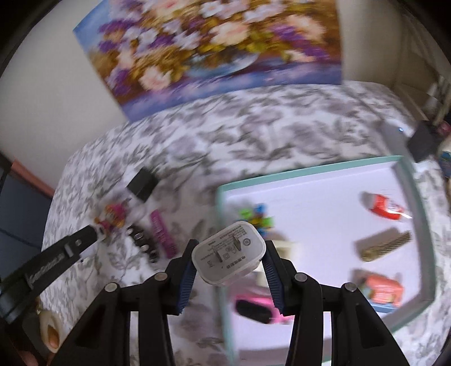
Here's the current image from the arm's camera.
Input: Which way, left or right, should the tray seen at (317, 210) be pushed, as seen from the camera, to bring it to the middle of the picture?
Output: left
Input: Compared with the spot now at the image centre, does the tray seen at (317, 210) slip out of the picture earlier or later when the camera turns left?
Output: earlier
